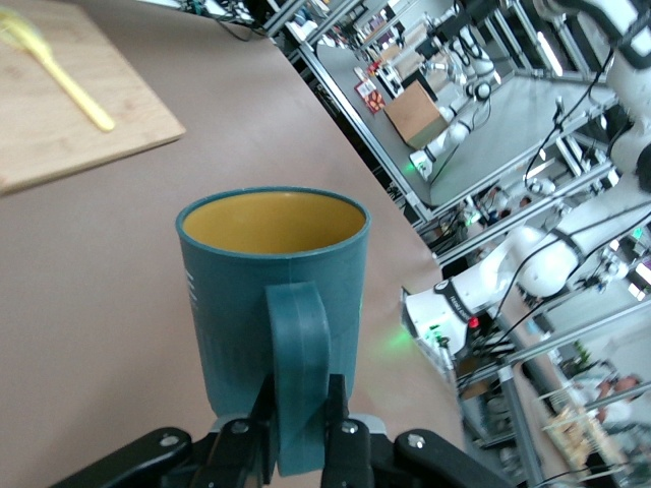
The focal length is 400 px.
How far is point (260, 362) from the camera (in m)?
0.152
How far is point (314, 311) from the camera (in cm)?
13.0
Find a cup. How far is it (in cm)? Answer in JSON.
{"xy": [277, 268], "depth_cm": 13.5}
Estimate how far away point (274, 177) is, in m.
0.876
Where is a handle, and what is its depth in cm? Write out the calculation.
Pixel: (297, 312)
Edges: (276, 380), (328, 376)
Size in the image = sqrt((328 - 276)^2 + (380 - 376)^2) = 52 px
True size: about 1.7 cm
Distance = focal length * true size / size in the image = 400 * 1.7 / 52 = 13.1 cm
